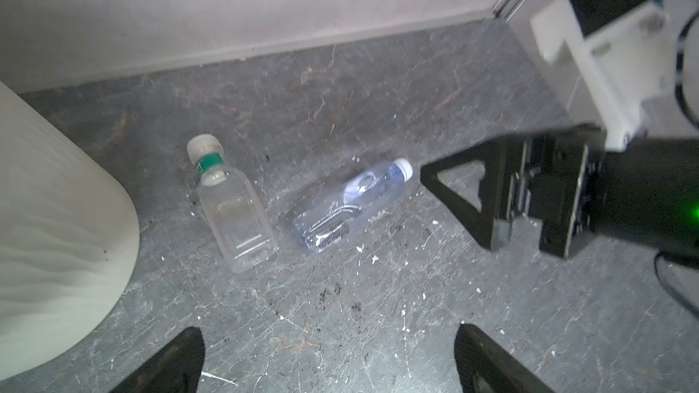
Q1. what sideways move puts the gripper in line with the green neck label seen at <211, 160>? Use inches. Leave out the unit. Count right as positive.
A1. -5.6

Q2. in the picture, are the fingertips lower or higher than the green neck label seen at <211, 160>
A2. lower

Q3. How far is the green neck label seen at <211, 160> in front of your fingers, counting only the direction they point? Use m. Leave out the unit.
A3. 0.240

